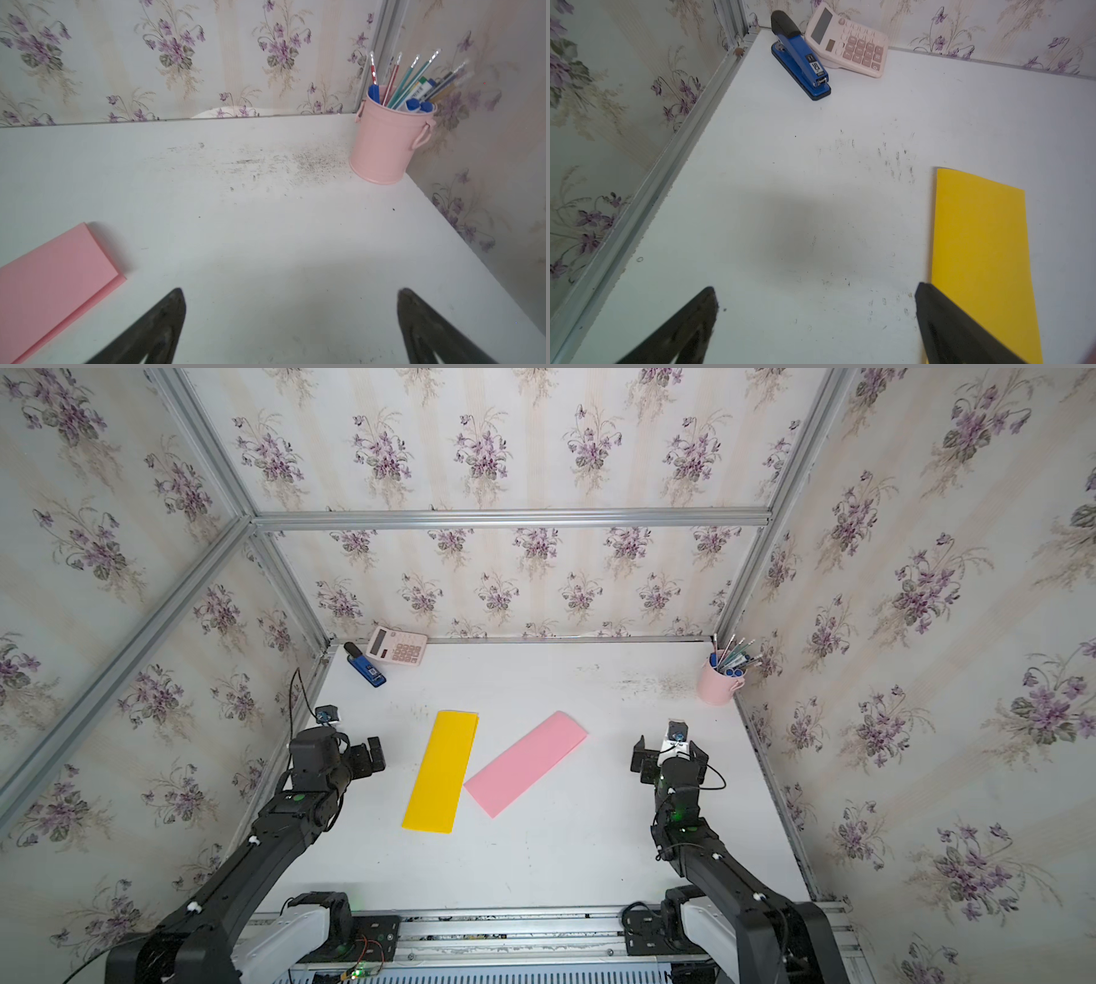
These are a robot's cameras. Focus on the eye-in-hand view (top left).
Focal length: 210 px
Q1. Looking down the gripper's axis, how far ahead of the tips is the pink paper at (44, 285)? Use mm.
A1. 81

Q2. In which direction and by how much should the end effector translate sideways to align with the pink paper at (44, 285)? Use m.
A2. left: 0.244

